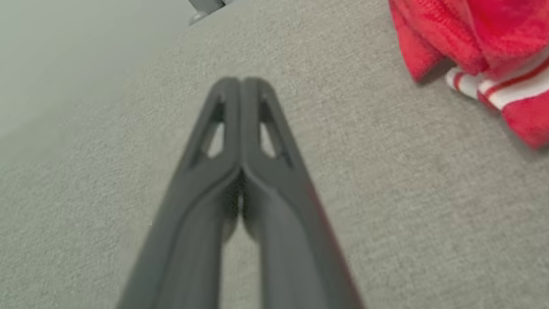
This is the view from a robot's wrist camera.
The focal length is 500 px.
The distance from the camera to the spot at pixel (164, 71) is 427 mm.
Along the camera's viewing axis, the spot at pixel (156, 86) is 414 mm out.
A string stretched from the spot at pixel (47, 241) to the spot at pixel (164, 71) would measure 164 mm.
From the camera's viewpoint, the closer of the spot at pixel (16, 186) and the spot at pixel (268, 187) is the spot at pixel (268, 187).
